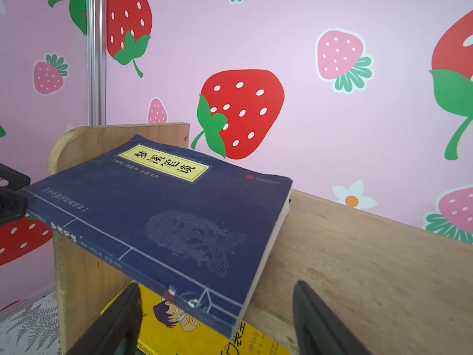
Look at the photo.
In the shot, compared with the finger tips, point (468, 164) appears higher.
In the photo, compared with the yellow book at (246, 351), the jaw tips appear higher.
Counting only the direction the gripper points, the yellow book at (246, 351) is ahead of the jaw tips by 7.5 centimetres.
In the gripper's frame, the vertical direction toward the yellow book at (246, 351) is down.
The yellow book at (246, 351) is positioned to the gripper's right.
